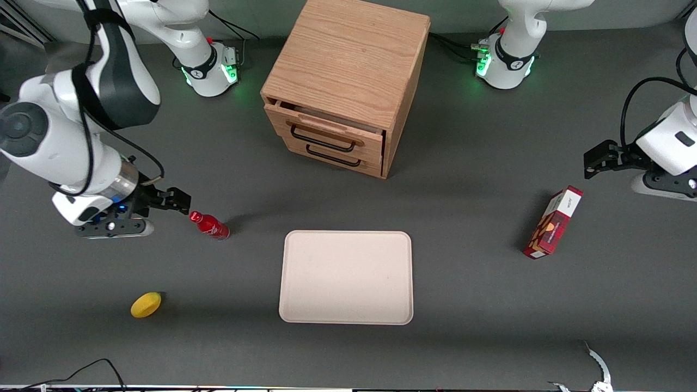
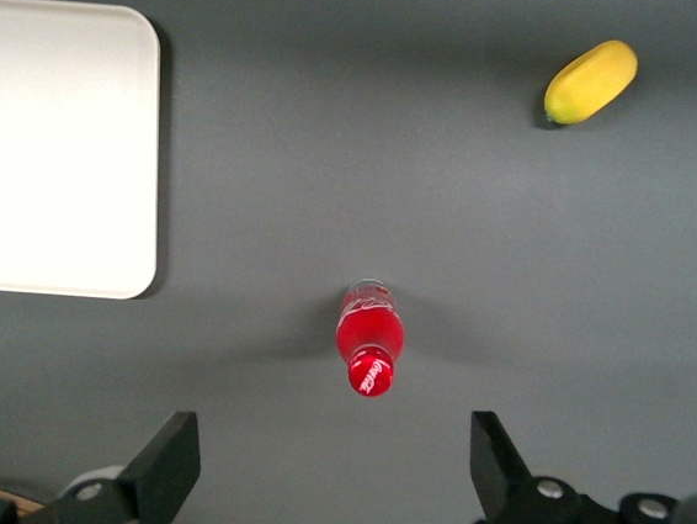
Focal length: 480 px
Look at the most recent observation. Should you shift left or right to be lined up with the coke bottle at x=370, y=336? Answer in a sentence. Aligning the TCP with the coke bottle at x=370, y=336 requires a shift to the right.
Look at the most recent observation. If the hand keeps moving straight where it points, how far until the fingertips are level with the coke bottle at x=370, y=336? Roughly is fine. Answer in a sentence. The axial distance from the jaws to the coke bottle at x=370, y=336 is 16 centimetres.
